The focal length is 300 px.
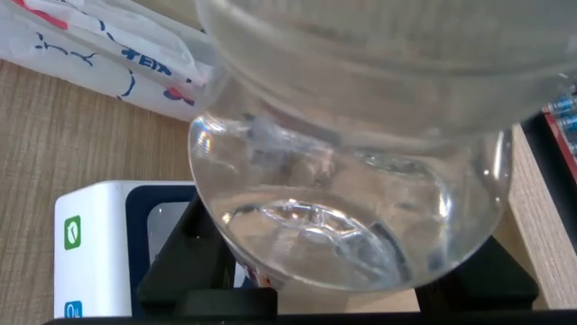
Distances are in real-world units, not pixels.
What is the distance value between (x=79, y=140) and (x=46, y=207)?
0.166ft

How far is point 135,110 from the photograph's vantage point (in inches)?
9.76

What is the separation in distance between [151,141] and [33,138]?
0.08m

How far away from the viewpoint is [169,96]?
23.5 cm

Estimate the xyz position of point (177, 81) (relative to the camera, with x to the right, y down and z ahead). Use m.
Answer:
(-0.085, -0.061, 0.225)

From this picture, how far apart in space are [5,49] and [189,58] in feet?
0.34

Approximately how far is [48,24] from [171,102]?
0.09m

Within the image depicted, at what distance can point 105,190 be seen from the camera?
16.3 centimetres

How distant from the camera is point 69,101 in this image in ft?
0.69

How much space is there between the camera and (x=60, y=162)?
195mm

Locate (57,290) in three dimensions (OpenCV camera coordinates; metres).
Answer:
(-0.133, 0.074, 0.166)

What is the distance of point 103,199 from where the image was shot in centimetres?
16.1

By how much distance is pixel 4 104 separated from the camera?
0.586 ft

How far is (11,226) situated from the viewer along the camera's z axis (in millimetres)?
166

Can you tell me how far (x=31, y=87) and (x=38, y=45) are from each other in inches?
1.31

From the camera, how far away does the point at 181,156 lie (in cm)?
27.2

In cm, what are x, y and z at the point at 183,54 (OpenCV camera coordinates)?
(-7.6, -7.8, 21.3)

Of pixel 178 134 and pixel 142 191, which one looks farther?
pixel 178 134

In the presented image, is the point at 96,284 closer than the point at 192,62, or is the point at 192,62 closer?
the point at 96,284

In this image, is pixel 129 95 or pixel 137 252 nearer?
pixel 137 252

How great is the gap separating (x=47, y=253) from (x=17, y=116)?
87 millimetres
